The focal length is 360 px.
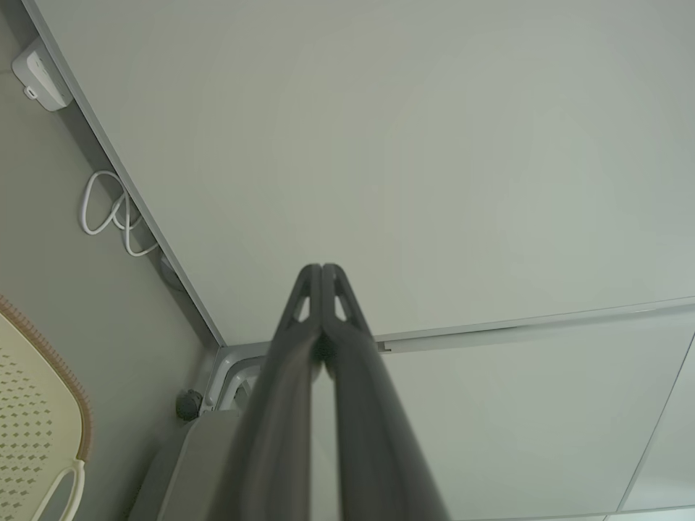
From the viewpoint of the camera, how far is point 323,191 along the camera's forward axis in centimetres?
66.3

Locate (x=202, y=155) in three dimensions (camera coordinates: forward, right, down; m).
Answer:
(0.620, -0.262, -0.189)

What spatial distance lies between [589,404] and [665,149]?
0.756 m

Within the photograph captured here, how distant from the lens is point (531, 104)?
1.882ft

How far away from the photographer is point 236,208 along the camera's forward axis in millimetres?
684

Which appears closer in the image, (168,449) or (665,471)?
(168,449)

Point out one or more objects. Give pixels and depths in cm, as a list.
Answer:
- partition (447, 144): 61.1 cm

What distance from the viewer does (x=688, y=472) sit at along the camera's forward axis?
1.231 metres

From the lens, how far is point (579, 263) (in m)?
0.758

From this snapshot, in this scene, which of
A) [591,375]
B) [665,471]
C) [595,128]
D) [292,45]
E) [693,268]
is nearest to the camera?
[292,45]

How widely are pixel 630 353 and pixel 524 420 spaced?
0.360m

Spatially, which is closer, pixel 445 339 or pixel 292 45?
pixel 292 45

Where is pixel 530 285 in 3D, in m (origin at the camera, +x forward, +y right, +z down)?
(0.796, 0.402, 0.055)

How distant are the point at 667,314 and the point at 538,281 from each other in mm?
314

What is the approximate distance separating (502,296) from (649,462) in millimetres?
957

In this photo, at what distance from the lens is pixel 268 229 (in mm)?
713

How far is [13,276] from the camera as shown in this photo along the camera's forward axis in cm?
47.9

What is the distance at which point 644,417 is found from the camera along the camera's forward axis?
3.511 ft
